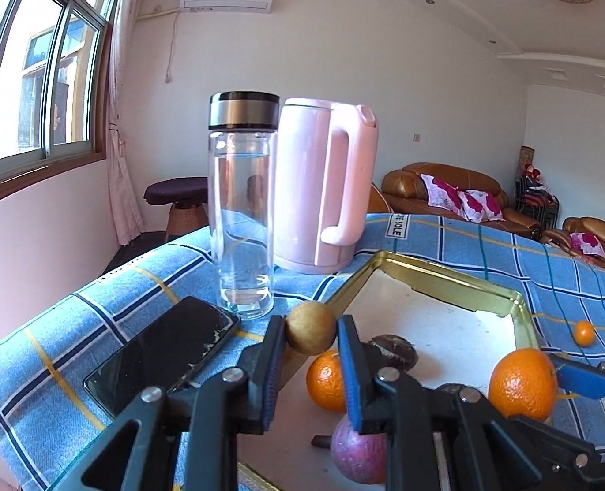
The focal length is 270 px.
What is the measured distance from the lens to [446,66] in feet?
7.72

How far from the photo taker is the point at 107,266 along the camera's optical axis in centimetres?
160.9

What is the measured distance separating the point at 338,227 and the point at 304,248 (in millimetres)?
74

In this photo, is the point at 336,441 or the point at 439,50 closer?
the point at 336,441

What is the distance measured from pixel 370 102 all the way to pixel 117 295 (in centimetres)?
272.1

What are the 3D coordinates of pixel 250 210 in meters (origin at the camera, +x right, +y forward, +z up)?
(-0.045, 0.233, 0.031)

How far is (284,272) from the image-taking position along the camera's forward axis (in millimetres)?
365

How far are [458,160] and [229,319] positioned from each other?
3504mm

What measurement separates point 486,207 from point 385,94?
63.33 inches

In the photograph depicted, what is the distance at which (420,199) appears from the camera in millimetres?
2354

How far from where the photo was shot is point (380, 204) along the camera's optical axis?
1251 millimetres

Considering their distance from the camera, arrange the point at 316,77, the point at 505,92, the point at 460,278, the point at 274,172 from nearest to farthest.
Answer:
the point at 274,172 → the point at 460,278 → the point at 316,77 → the point at 505,92

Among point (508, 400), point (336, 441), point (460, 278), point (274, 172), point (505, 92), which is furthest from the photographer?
point (505, 92)

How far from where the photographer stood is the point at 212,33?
168.4 cm

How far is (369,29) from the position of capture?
2001 millimetres

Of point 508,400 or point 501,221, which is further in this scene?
point 501,221

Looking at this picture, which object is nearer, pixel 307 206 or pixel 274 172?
pixel 274 172

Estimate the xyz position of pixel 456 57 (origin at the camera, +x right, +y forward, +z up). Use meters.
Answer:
(1.880, 2.331, 2.364)

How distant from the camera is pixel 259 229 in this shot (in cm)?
24.6

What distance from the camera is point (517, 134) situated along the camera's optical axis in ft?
9.91

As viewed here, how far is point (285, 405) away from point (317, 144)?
27.2cm

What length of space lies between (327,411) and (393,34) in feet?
10.38

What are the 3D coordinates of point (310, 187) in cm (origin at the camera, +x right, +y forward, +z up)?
(0.9, 32.4, 7.1)
